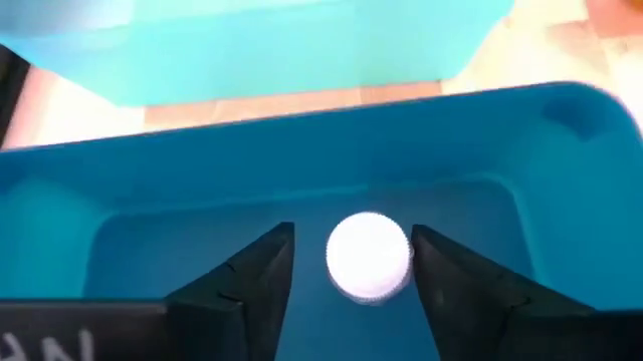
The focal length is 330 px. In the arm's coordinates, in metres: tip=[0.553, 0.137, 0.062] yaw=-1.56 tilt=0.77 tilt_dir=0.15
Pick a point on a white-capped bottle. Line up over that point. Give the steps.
White-capped bottle: pixel (369, 256)
Going straight down, the gripper lands at: (354, 240)
Gap right in the picture ≈ 0.005 m
Gap up in the picture ≈ -0.007 m
Picture right, in the arm's axes = (cos(yaw), sin(yaw)) = (cos(-1.56), sin(-1.56)) = (0.011, -1.000)
Picture up, in the arm's axes = (-sin(yaw), cos(yaw)) = (1.000, 0.011)
Move = gap right × picture right + gap up × picture up = 0.005 × (0.011, -1.000) + (-0.007) × (1.000, 0.011) = (-0.007, -0.005) m
Target = tip + move = (0.553, 0.137) + (-0.007, -0.005) = (0.546, 0.132) m
Length of the move = √((-0.007)² + (-0.005)²) = 0.009 m
Lined up before the move (within 0.02 m)? 0.009 < 0.02, so yes
